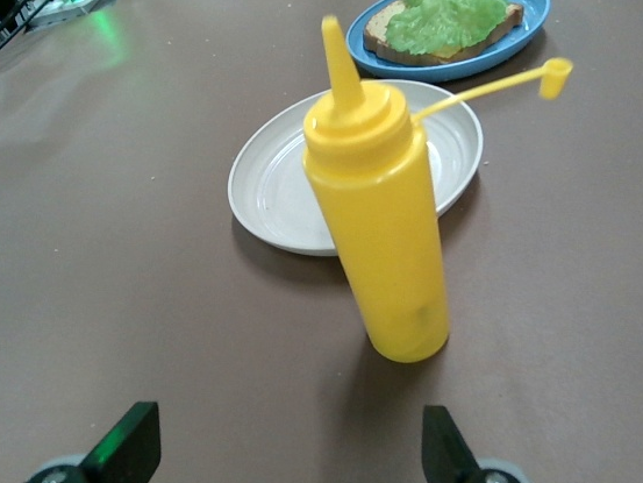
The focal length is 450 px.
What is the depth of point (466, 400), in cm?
23.2
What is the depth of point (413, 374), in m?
0.249
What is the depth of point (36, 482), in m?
0.102
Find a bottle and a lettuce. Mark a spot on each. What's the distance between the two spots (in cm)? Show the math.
Bottle: pixel (366, 168), depth ≈ 15.4 cm
Lettuce: pixel (455, 9), depth ≈ 42.2 cm
Offset in the image plane ≈ 22.8 cm
Depth offset = 42.2 - 15.4 = 26.8 cm
Straight-line distance = √(offset in the image plane² + depth offset²) = √(22.8² + 26.8²) = 35.2 cm
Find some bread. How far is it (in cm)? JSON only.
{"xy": [374, 33], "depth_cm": 47.4}
